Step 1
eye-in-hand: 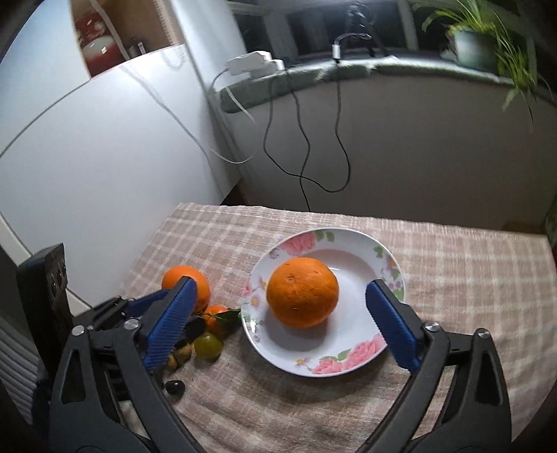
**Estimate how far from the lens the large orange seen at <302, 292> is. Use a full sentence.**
The camera sees the large orange seen at <302, 292> at a depth of 188mm.

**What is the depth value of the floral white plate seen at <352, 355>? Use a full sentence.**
The floral white plate seen at <352, 355> lies at roughly 162mm from the camera.

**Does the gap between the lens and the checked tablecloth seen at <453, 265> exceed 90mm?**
Yep.

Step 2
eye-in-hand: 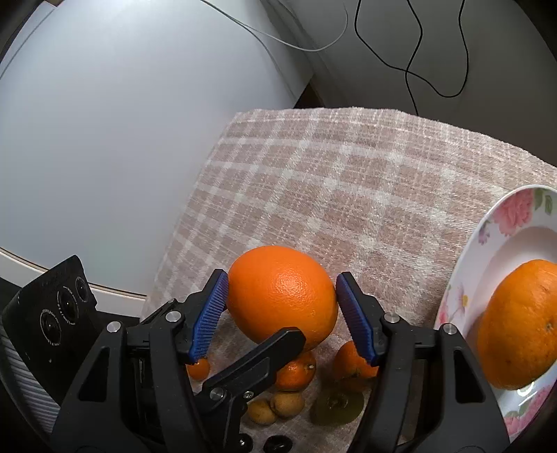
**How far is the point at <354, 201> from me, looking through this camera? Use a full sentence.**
The distance between the lens and the point at <354, 201> is 166mm.

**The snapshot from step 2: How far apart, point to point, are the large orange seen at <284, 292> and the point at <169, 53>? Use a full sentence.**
The Euclidean distance from the large orange seen at <284, 292> to the point at <169, 53> measures 344mm.

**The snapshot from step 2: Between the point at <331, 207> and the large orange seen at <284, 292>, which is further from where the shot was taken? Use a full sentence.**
As for the large orange seen at <284, 292> and the point at <331, 207>, the farther away is the point at <331, 207>.

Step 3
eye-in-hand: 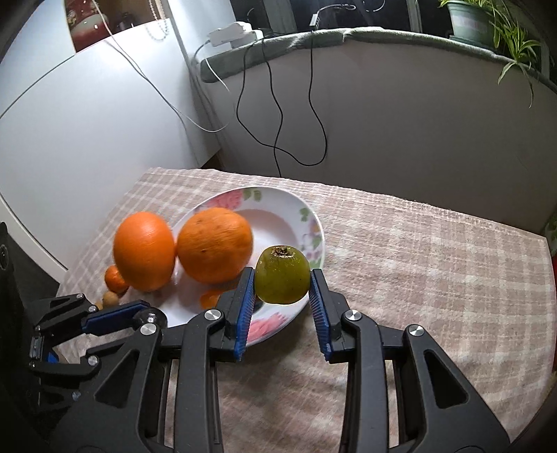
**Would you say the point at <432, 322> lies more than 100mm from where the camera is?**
Yep.

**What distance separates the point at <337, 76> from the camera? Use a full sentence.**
The distance from the camera to the point at <337, 76> is 374mm.

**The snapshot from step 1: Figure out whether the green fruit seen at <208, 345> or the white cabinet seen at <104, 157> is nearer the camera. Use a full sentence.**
Of the white cabinet seen at <104, 157> and the green fruit seen at <208, 345>, the shallower in depth is the green fruit.

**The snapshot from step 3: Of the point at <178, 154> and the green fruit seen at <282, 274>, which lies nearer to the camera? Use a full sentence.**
Of the point at <178, 154> and the green fruit seen at <282, 274>, the camera is closer to the green fruit seen at <282, 274>.

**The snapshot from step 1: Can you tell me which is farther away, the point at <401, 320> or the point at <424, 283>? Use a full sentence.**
Out of the point at <401, 320> and the point at <424, 283>, the one further from the camera is the point at <424, 283>.

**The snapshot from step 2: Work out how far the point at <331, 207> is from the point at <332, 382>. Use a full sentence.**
The segment joining the point at <331, 207> and the point at <332, 382> has a length of 142mm.

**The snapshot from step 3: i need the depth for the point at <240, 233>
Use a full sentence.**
The z-distance from the camera to the point at <240, 233> is 176mm.

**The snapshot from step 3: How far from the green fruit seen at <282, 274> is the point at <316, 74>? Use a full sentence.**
The vector from the point at <316, 74> to the green fruit seen at <282, 274> has a length of 454mm.

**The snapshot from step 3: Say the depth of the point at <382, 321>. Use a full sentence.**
The z-distance from the camera to the point at <382, 321> is 146mm.

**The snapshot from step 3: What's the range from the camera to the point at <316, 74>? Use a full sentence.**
Relative to the camera, the point at <316, 74> sits at a depth of 387mm.

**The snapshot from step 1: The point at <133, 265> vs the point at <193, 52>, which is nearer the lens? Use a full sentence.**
Between the point at <133, 265> and the point at <193, 52>, the one that comes first in depth is the point at <133, 265>.

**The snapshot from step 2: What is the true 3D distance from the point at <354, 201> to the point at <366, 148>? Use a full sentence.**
The distance from the point at <354, 201> to the point at <366, 148> is 52mm.

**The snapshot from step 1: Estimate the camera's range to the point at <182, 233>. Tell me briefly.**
The depth of the point at <182, 233> is 409mm.

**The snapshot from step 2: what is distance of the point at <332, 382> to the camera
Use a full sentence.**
Relative to the camera, the point at <332, 382> sits at a depth of 123mm.

